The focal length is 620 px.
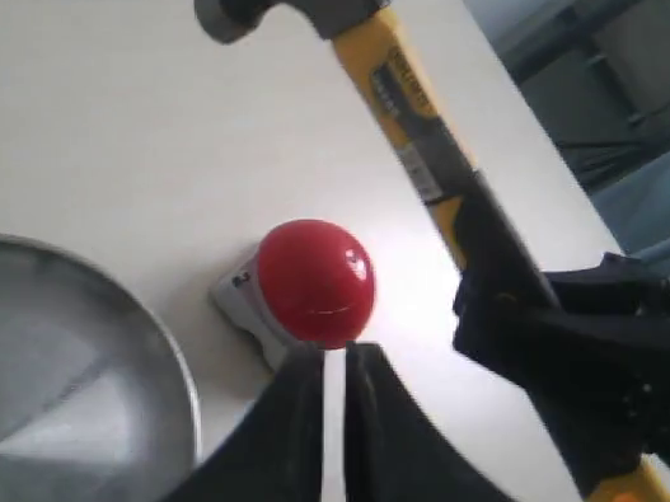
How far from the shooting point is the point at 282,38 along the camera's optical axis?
600mm

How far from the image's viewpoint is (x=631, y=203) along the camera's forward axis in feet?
4.892

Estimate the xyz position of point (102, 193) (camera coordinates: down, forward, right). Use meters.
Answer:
(-0.036, 0.390, -0.145)

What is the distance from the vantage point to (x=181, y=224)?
1.369 feet

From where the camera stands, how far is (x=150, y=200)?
1.347 ft

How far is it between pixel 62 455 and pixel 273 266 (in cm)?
14.8

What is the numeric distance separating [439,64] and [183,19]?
15.32 inches

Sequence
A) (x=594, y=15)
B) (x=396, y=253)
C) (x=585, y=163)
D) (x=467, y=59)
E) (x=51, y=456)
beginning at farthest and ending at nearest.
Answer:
(x=585, y=163) > (x=594, y=15) > (x=467, y=59) > (x=396, y=253) > (x=51, y=456)

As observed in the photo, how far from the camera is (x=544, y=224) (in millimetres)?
779

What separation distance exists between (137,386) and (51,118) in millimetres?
179

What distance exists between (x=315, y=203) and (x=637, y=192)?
1.229 m

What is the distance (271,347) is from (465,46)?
25.63 inches

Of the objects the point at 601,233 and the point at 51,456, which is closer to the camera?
the point at 51,456

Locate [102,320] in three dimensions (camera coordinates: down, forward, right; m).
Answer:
(0.038, 0.346, -0.127)

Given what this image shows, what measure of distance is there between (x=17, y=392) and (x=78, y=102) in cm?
19.6

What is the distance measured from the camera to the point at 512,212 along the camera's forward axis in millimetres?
738

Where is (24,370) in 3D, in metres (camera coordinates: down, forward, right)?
(0.059, 0.314, -0.153)

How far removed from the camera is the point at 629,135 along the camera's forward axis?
5.124ft

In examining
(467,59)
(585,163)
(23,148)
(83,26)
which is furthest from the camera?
(585,163)

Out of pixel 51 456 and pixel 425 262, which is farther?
pixel 425 262

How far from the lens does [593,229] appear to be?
868 millimetres

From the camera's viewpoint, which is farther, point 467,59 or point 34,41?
point 467,59

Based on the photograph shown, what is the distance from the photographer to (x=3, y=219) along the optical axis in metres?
0.343
